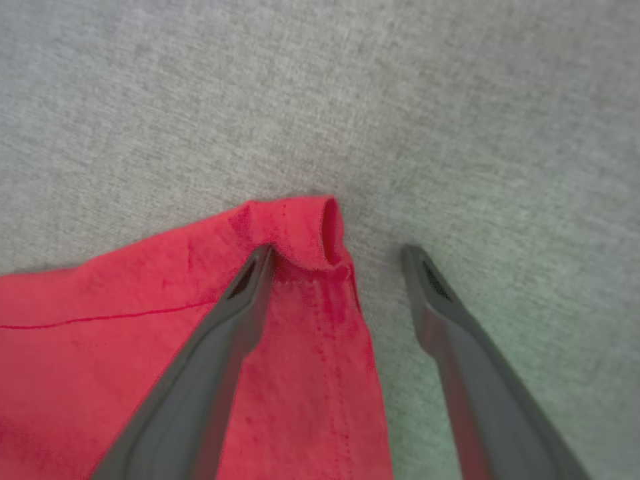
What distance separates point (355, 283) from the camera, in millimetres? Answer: about 96 mm
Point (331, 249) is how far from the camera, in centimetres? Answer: about 9.3 cm
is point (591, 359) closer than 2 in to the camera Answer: no
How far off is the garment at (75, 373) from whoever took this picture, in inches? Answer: about 4.7 in
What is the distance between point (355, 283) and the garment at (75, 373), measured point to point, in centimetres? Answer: about 10.8 cm
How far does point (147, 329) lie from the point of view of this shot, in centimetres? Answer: about 11.2 cm
